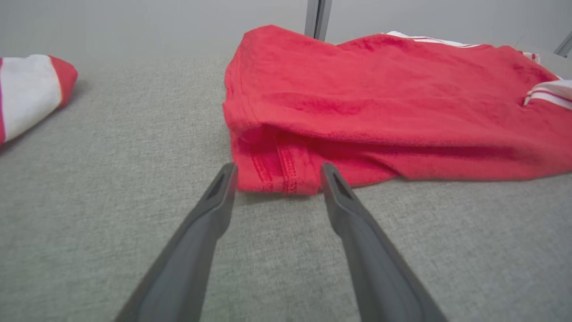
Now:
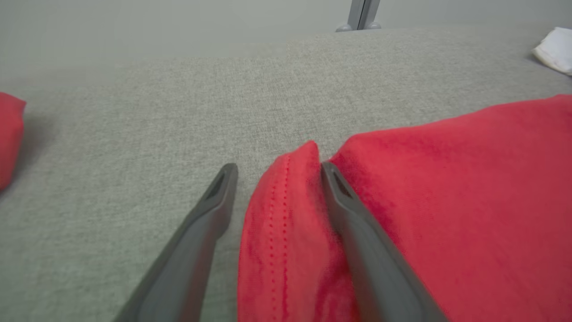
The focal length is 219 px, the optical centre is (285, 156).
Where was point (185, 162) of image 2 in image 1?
[176, 93]
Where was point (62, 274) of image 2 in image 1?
[106, 133]
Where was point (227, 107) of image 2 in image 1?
[202, 73]
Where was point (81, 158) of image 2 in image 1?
[112, 93]
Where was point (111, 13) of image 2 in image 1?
[111, 32]
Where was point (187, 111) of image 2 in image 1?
[177, 74]
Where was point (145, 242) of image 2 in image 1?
[154, 120]
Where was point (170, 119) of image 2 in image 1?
[167, 78]
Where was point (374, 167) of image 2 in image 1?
[277, 90]
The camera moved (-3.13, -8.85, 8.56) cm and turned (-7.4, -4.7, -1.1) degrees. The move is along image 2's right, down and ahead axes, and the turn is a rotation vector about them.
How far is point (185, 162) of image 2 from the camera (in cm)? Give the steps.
In image 1: (176, 93)
Lens distortion: small
Without the rotation = (176, 93) rotated by (7.4, 4.7, 1.1) degrees = (195, 62)
Shift in y = 62 − 162 = -100 px
Pixels from centre = 62 − 156 = -94 px
Depth = (focal length × move down − pixels from centre × move ahead) ÷ shift = (219 × (-8.85) − (-94) × 8.56) ÷ (-100) = (-1938.15 − (-804.64)) ÷ (-100) = -1133.51 ÷ (-100) = 11.3 cm
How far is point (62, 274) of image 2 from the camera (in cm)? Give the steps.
In image 1: (106, 133)
Lens distortion: too large to triangulate
Estimated depth ≈ 8.2 cm
